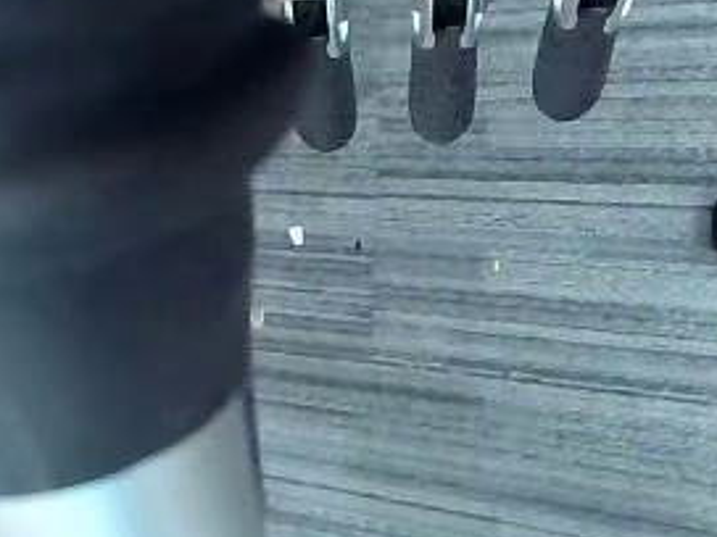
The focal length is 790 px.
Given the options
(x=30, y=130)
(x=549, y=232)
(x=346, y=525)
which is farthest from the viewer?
(x=346, y=525)

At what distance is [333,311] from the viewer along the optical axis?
679mm

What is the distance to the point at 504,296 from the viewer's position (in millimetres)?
619

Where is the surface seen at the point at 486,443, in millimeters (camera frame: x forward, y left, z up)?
(635, -102, -141)

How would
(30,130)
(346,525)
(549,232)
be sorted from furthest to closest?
(346,525) > (549,232) > (30,130)

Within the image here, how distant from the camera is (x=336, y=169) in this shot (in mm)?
666

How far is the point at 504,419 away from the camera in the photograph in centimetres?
62.7

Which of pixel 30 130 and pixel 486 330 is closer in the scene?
pixel 30 130

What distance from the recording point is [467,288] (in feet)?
2.069

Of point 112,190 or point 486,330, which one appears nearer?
point 112,190

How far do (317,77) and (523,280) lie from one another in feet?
1.571

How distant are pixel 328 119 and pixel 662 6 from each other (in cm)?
47.3

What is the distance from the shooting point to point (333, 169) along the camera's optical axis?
667 millimetres

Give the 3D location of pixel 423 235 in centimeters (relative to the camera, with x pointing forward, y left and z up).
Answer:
(64.1, -5.1, 2.6)

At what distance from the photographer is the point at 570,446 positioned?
608 millimetres

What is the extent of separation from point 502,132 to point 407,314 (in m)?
0.162

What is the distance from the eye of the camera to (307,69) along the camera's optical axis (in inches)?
2.23

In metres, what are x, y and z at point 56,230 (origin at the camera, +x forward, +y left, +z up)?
(0.045, 0.017, 0.002)

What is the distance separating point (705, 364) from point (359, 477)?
293 mm

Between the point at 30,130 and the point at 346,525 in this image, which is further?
the point at 346,525

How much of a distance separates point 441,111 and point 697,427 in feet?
1.447

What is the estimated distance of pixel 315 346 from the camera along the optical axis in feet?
2.260

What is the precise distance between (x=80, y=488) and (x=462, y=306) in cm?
58.8
